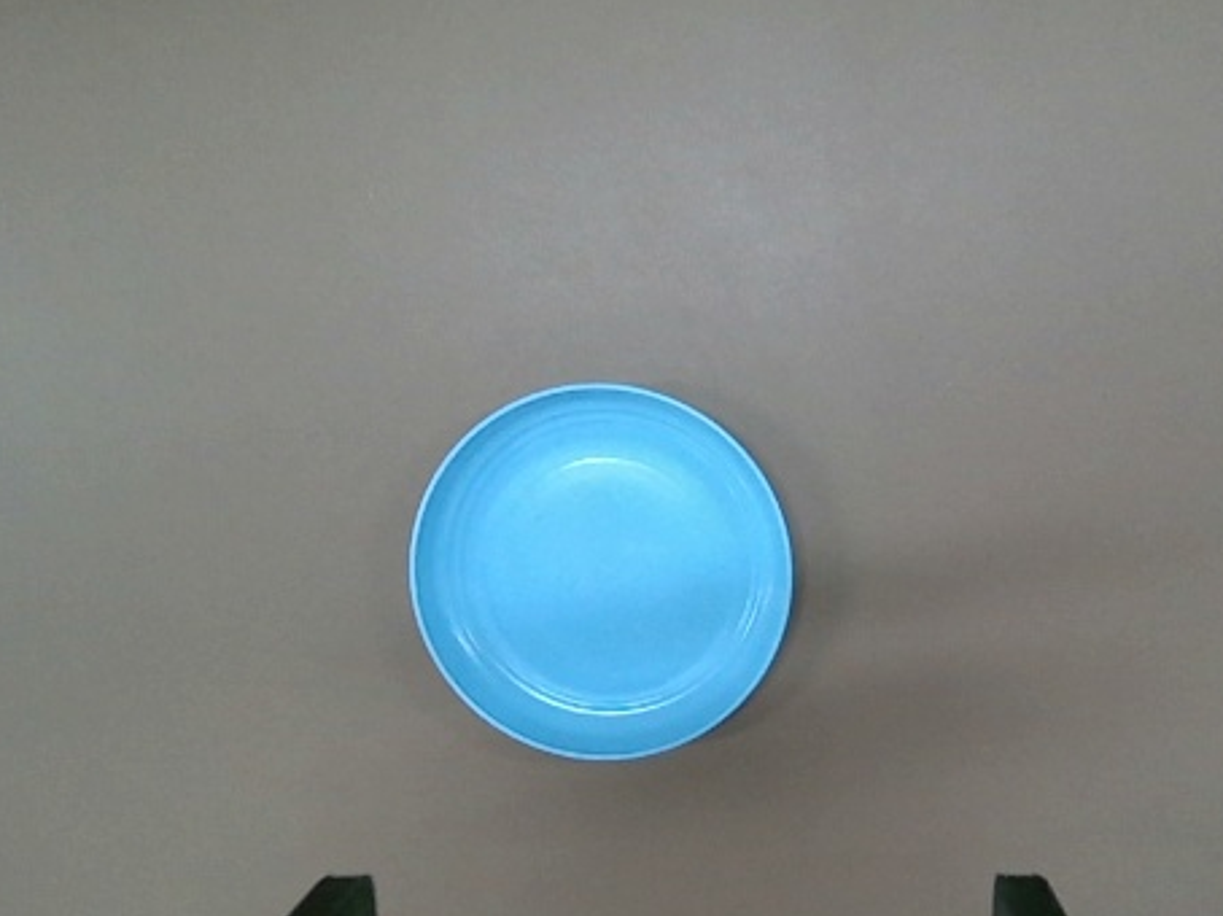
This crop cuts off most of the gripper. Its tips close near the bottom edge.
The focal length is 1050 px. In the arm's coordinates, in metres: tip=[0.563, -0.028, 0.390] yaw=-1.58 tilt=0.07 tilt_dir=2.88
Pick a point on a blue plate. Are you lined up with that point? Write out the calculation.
Blue plate: at (599, 537)
Spot straight below the gripper: (747, 508)
Offset right in the picture ≈ -0.080 m
Offset up in the picture ≈ -0.016 m
Picture right, in the arm's axes = (cos(yaw), sin(yaw)) = (cos(-1.58), sin(-1.58)) = (-0.009, -1.000)
Picture up, in the arm's axes = (-sin(yaw), cos(yaw)) = (1.000, -0.009)
Move = offset right · picture right + offset up · picture up = -0.080 · (-0.009, -1.000) + (-0.016) · (1.000, -0.009) = (-0.015, 0.080) m
Goal = tip + move = (0.563, -0.028) + (-0.015, 0.080) = (0.548, 0.052) m
Length of the move = √((-0.015)² + 0.080²) = 0.081 m
Lined up (within 0.02 m)? 0.081 ≥ 0.02, so no
